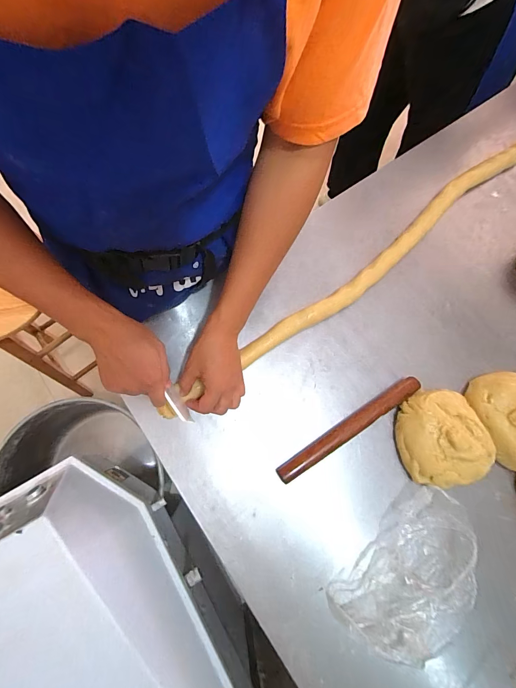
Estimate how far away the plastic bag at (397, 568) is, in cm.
47.3
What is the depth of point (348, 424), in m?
0.54
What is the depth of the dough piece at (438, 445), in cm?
52.5
